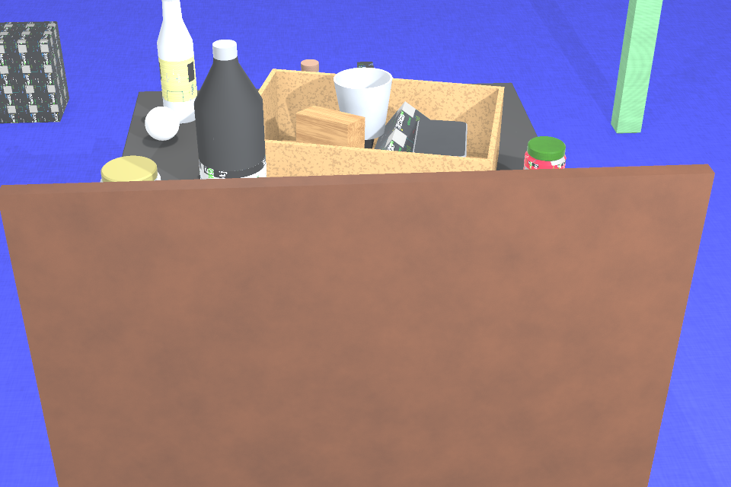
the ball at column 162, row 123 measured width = 0.05 m.
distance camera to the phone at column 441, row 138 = 1.55 m.
